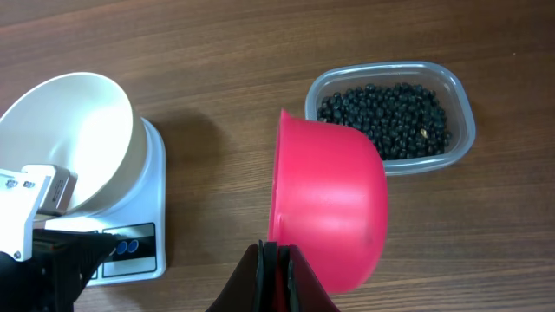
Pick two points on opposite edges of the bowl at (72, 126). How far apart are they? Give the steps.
True size ≈ 16.4 cm
Edges: (20, 99), (137, 179)
Size in pixels = √((137 − 20)² + (179 − 99)²) = 142 px
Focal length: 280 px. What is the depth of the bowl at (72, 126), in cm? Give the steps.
Distance = focal length × true size ÷ size in pixels = 280 × 16.4 ÷ 142 = 32.3 cm
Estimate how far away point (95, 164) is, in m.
0.349
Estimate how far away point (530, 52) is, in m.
0.367
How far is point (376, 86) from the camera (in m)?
0.319
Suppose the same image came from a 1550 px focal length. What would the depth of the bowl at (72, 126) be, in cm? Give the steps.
Distance = focal length × true size ÷ size in pixels = 1550 × 16.4 ÷ 142 = 179.0 cm
